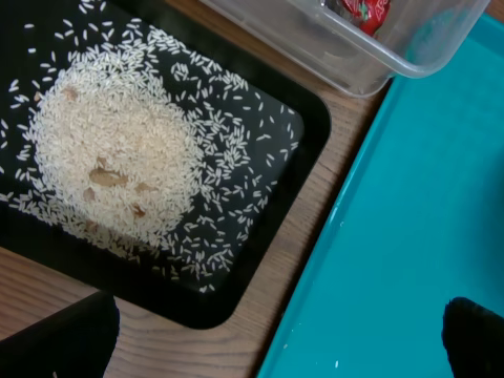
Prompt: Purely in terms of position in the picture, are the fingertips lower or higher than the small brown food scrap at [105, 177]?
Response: The fingertips are lower in the picture.

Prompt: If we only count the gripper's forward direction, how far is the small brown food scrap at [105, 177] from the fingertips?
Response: 15.9 cm.

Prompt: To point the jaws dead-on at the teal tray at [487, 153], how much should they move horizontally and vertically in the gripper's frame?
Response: To line the gripper up with the teal tray at [487, 153] in its own frame, it should move 17.9 cm right and 2.9 cm down.

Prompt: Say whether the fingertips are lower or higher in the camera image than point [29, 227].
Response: The fingertips are lower in the camera image.

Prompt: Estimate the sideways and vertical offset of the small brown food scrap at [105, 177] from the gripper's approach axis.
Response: It's 13.1 cm left and 3.1 cm down in the gripper's frame.

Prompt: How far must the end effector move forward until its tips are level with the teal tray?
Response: 20.8 cm along the approach axis.

